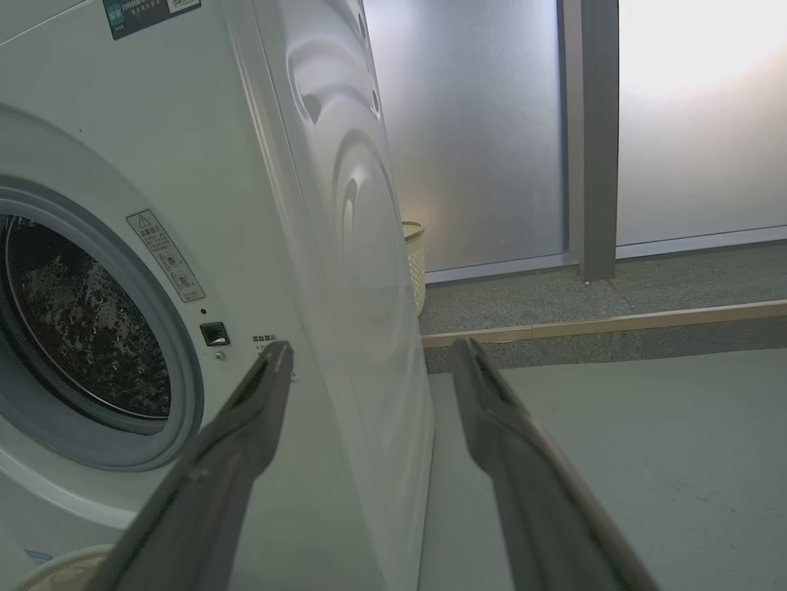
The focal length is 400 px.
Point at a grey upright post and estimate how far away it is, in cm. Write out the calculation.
Position in the image: (590, 139)
Edge pixels: (565, 141), (618, 141)
Span in pixels = 618 - 565 = 53 px
Real span ≈ 12.9 cm
Distance = focal length * real span / span in pixels = 400 * 12.9 / 53 = 97.4 cm
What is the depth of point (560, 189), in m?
1.152
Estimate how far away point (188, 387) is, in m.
0.383
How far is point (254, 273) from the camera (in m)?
0.297
